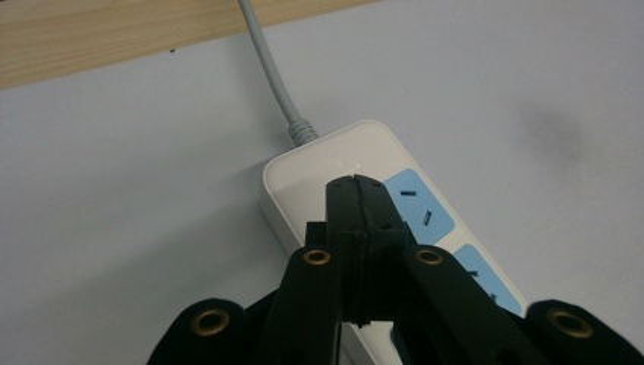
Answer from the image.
What's the camera's distance to the power strip @ (350,157)? Use a full sentence.
From the viewpoint of this photo, the power strip @ (350,157) is 0.150 m away.
how far is the power strip @ (350,157) from the surface at (473,69) in real life
Use a full sentence.
The Euclidean distance from the surface at (473,69) to the power strip @ (350,157) measures 0.155 m.
Find the distance between the surface at (198,84) and the camera. Use a full sentence.
The depth of the surface at (198,84) is 0.186 m.
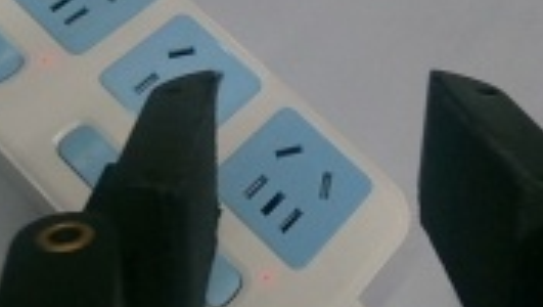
What's the camera's distance to the surface at (535,84)? Use a full sentence.
From the viewpoint of this photo, the surface at (535,84) is 0.246 m away.
how far is the strip @ (75,7) from the surface at (375,265) in real life
Use a full sentence.
The Euclidean distance from the surface at (375,265) to the strip @ (75,7) measures 0.111 m.
Find the distance between the strip @ (75,7) and the camera. Use a full sentence.
The depth of the strip @ (75,7) is 0.190 m.
